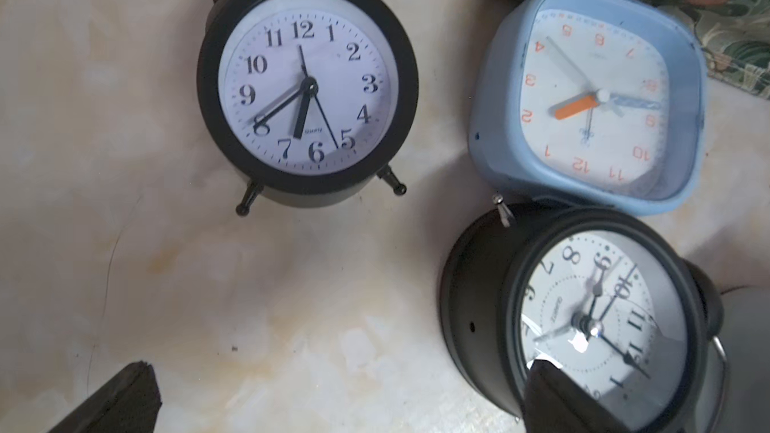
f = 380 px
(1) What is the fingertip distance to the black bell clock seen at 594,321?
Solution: 11.2cm
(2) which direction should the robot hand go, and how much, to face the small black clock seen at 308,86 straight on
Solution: 1.0cm to the left / 4.6cm up
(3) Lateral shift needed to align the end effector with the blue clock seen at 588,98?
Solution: 11.4cm to the right
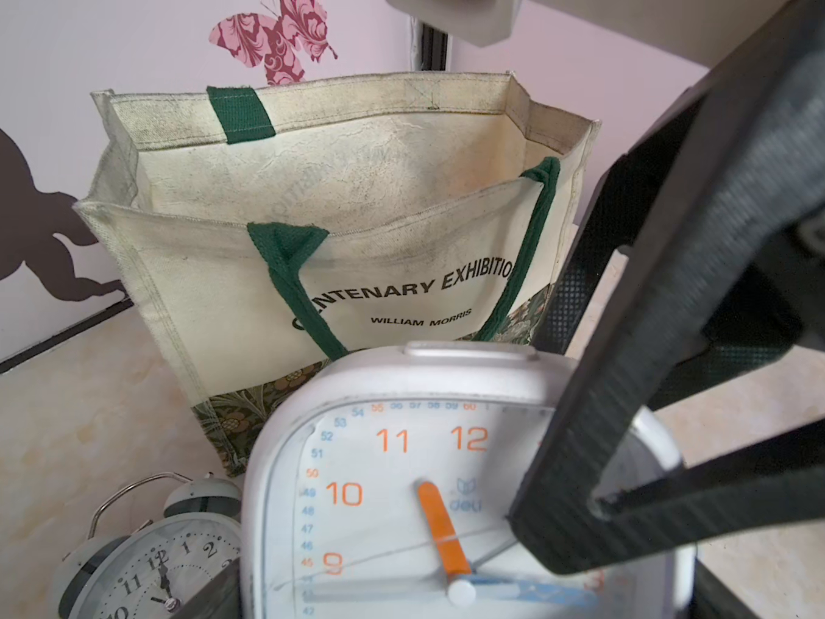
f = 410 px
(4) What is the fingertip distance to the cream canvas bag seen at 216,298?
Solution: 21.3cm
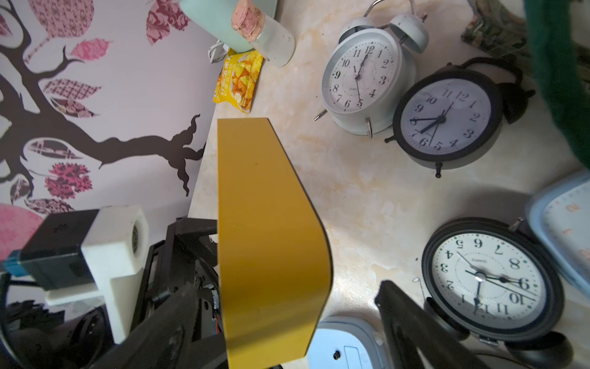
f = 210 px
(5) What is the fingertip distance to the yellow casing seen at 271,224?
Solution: 3.6cm
